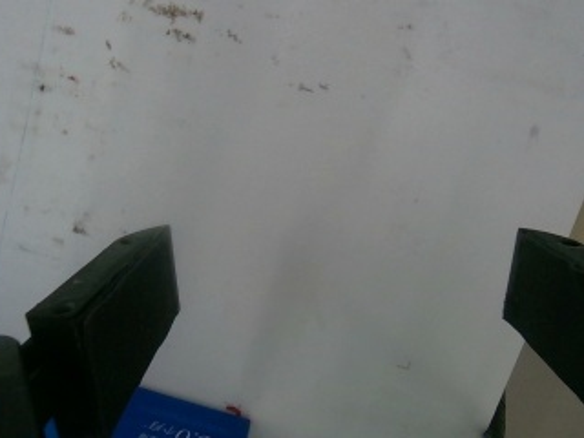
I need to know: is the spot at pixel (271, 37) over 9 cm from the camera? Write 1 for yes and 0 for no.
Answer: 1
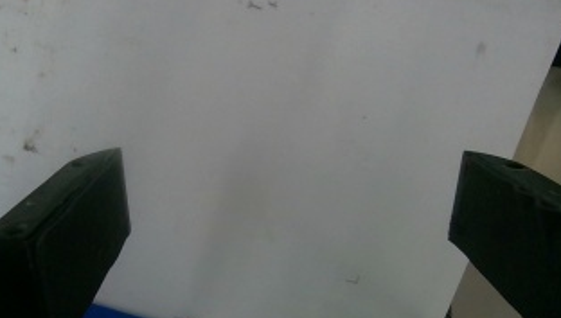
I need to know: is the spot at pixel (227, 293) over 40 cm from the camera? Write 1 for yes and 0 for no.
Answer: 0
